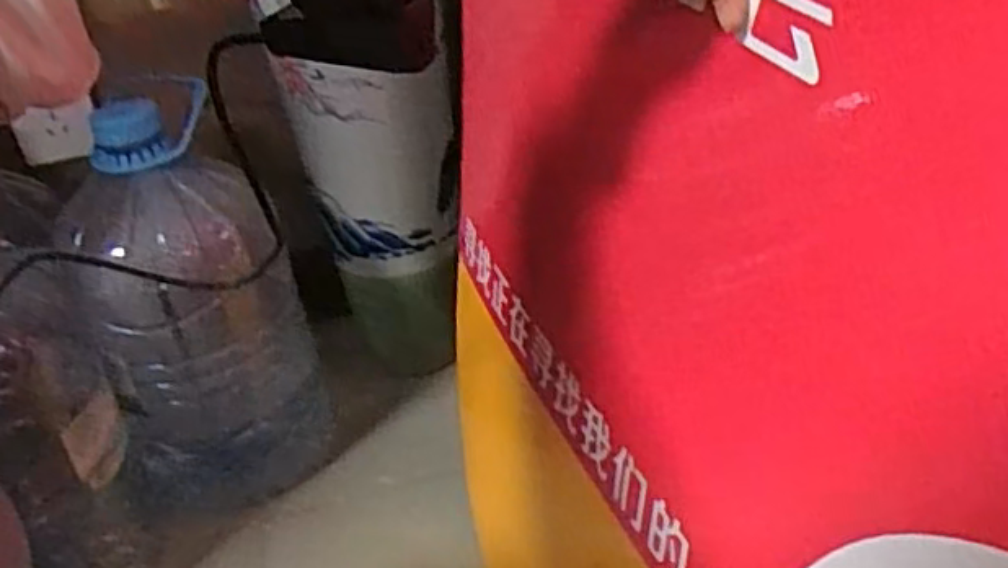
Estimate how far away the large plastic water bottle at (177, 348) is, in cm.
92.8
